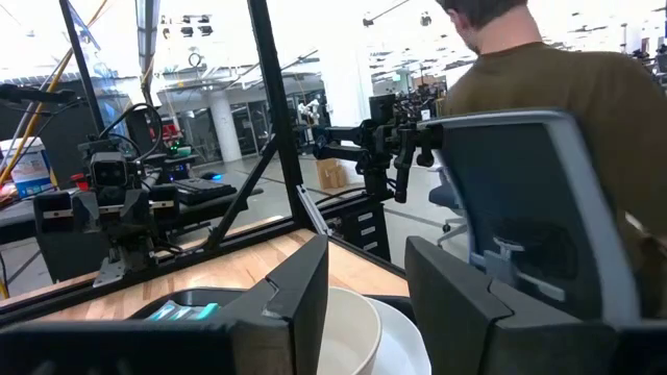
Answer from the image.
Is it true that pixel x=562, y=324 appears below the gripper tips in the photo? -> yes
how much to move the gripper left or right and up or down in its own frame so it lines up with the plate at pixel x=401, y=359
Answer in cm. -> right by 5.6, down by 22.6
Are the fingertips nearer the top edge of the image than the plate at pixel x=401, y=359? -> yes
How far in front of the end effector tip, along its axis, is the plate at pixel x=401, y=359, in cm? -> 16.9
